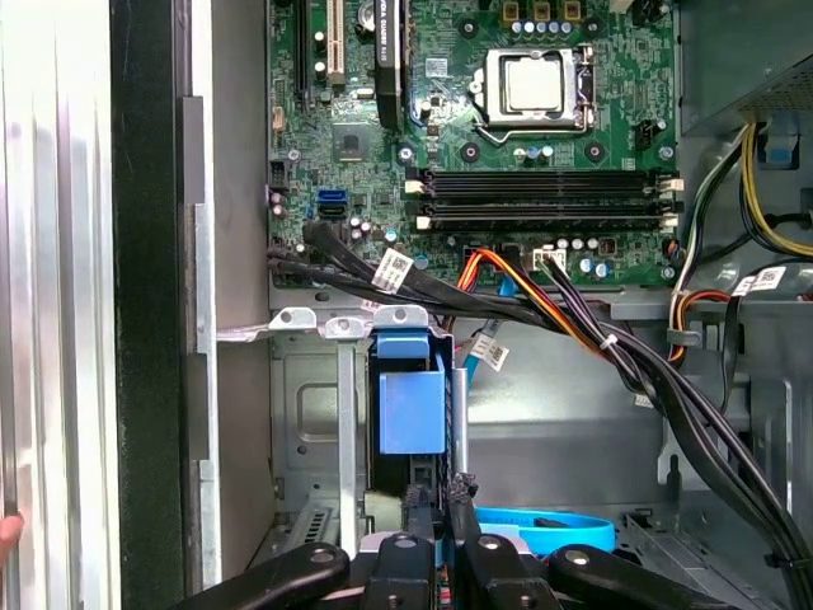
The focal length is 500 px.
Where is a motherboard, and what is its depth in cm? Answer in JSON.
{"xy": [445, 130], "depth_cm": 29.8}
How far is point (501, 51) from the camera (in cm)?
29.5
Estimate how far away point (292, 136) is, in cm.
29.7
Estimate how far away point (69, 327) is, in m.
0.316
